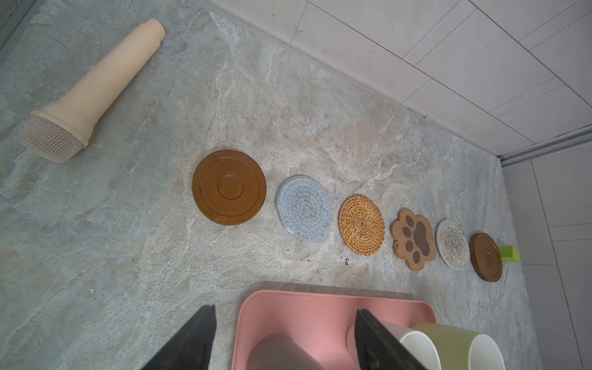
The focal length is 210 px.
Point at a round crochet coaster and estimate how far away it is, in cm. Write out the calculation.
Position in the image: (303, 201)
Endpoints: (279, 190), (330, 225)
Size in the image = sqrt((330 - 279)**2 + (225 - 190)**2) = 62 px
Physical size ~ 10.5 cm
Depth = focal length * physical size / size in the image = 210 * 10.5 / 62 = 35.6 cm
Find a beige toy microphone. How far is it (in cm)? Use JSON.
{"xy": [56, 133], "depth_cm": 22.0}
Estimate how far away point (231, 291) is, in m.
0.283
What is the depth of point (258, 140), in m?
0.355
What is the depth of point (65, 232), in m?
0.235
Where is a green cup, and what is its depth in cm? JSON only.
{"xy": [467, 350], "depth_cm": 26.9}
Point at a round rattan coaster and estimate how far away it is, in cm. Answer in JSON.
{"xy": [360, 216], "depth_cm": 39.2}
